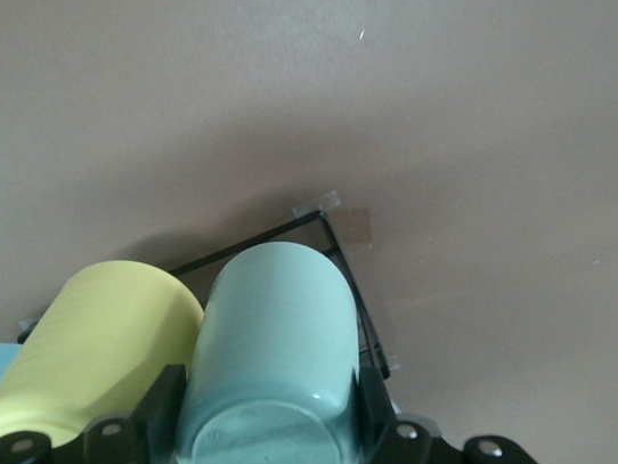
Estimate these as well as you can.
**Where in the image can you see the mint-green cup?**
column 267, row 374

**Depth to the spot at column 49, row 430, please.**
13.9 cm

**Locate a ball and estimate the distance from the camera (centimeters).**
Not in frame

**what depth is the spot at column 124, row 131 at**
26.7 cm

